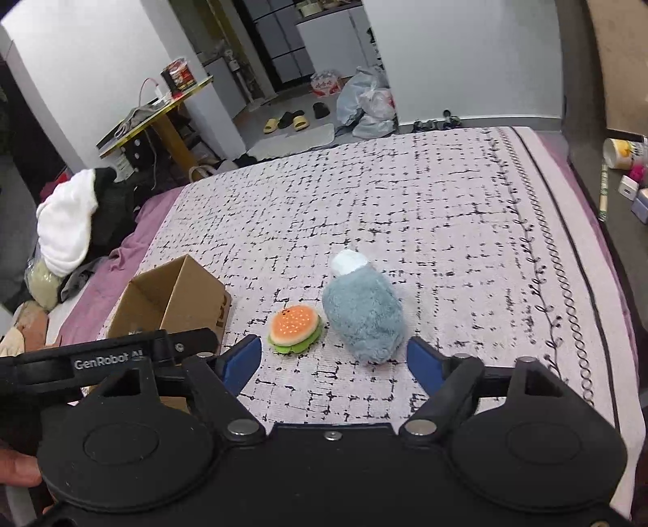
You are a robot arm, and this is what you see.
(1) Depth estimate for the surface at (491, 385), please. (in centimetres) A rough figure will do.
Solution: 8
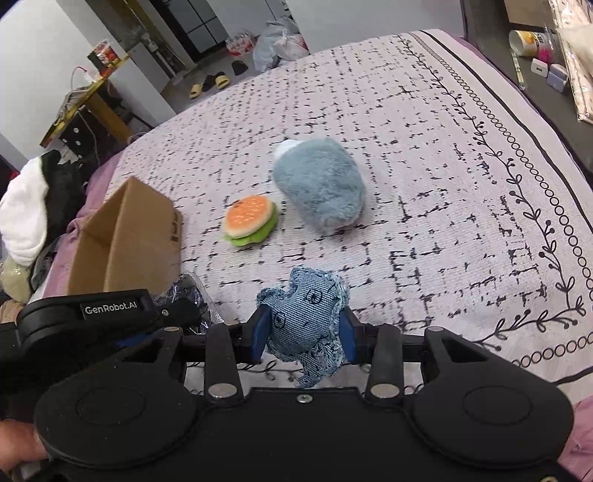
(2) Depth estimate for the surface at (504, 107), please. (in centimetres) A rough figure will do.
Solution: 26
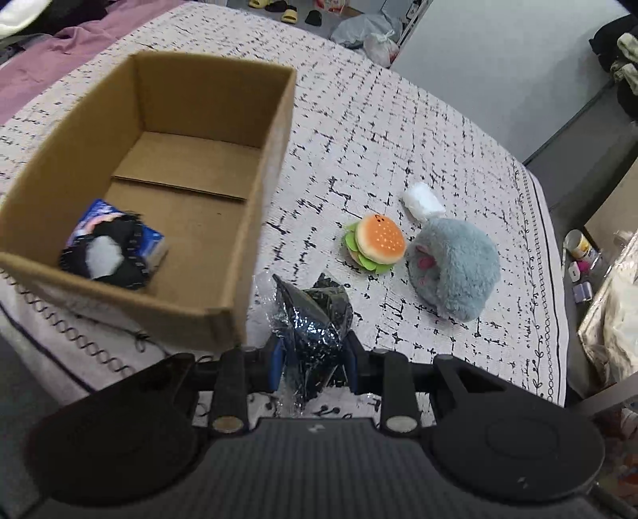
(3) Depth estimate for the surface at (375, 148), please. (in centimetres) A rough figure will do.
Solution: 36
